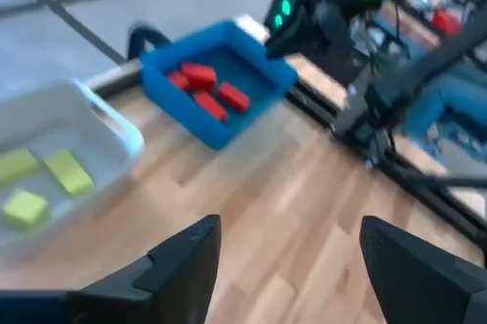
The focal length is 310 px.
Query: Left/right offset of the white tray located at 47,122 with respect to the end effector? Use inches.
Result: 11.7 to the left
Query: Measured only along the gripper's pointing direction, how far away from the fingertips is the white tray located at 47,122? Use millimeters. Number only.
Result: 307
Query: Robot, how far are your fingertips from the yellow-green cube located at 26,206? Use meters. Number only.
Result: 0.345
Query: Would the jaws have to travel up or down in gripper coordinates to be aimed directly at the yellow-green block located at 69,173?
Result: down
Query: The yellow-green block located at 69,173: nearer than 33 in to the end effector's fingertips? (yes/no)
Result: Yes
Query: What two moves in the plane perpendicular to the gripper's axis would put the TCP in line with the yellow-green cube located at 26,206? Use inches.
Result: 10.5 to the left, then 3.4 down
